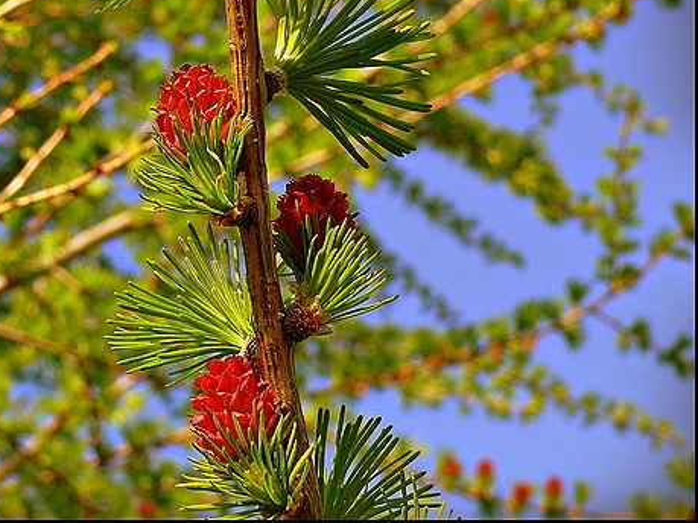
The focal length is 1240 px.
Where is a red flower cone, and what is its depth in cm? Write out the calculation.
Position in the image: (231, 406)
Endpoints: (219, 461), (241, 356)
Apparent size = √((241 - 219)² + (461 - 356)²) = 107 px
Real size ≈ 1.3 cm
Depth = focal length · real size / apparent size = 1240 · 1.3 / 107 = 15.1 cm
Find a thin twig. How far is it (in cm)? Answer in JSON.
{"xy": [259, 228], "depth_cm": 15.1}
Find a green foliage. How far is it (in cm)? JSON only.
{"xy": [345, 49], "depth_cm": 15.9}
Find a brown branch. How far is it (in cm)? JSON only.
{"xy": [22, 104], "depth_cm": 27.6}
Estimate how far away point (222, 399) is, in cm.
14.5
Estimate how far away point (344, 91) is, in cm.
16.4
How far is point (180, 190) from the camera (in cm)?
15.1
